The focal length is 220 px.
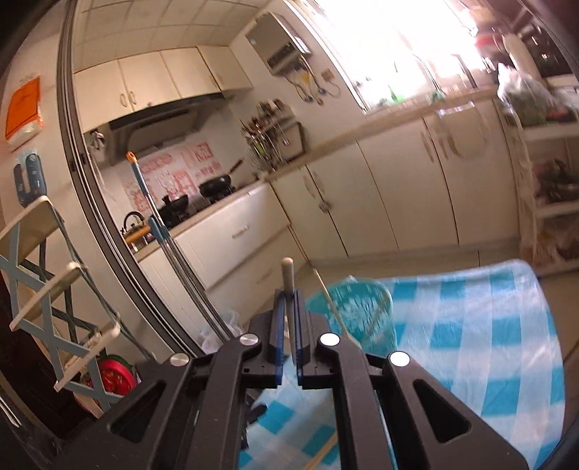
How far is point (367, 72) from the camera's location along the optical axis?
1167 millimetres

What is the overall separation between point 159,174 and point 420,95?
1.987 meters

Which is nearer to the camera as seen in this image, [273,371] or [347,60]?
[273,371]

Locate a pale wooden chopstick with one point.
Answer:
[287,278]

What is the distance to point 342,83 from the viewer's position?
1.271 m

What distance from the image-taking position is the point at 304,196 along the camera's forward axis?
138.3cm

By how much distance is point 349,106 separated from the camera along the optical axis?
1.355 m

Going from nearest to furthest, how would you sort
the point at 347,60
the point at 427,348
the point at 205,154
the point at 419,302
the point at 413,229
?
the point at 427,348 < the point at 419,302 < the point at 413,229 < the point at 347,60 < the point at 205,154

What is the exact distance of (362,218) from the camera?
1222 mm

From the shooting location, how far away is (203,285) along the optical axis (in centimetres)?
110.9

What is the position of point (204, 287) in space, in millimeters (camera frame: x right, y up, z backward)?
(-452, -238, -1112)

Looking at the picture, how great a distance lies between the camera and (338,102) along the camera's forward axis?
4.530 feet

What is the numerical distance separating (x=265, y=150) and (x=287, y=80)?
0.662 metres

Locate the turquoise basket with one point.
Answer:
(356,300)

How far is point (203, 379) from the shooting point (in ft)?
0.208

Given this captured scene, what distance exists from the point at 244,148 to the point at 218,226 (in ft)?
3.702

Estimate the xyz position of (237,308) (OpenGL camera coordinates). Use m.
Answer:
(-0.309, -0.390, -1.261)

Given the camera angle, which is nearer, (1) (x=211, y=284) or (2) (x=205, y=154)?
(1) (x=211, y=284)

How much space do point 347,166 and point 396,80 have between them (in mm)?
818
